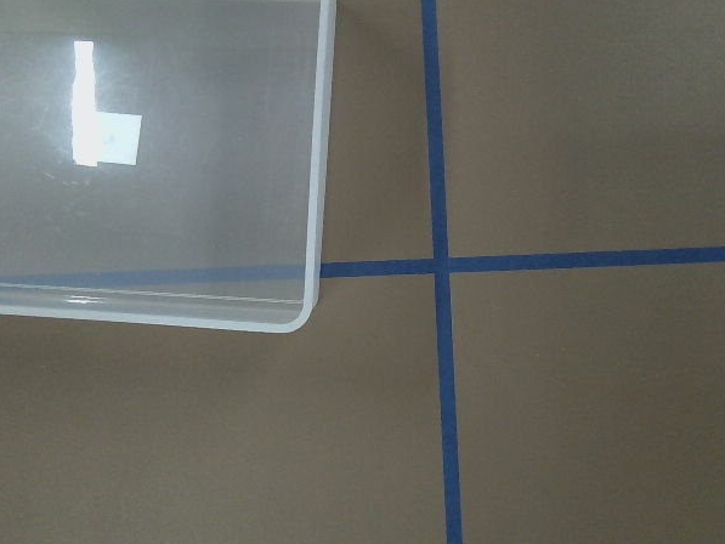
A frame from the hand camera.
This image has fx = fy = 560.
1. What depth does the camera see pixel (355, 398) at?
0.37 m
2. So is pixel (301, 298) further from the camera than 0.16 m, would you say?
yes
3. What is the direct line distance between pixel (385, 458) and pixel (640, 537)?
0.17 m
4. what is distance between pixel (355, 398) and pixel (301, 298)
0.08 m
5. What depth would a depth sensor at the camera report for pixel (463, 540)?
0.36 m
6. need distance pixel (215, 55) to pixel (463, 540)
0.36 m
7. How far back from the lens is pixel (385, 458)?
0.37 m
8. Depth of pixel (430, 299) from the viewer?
0.37 m
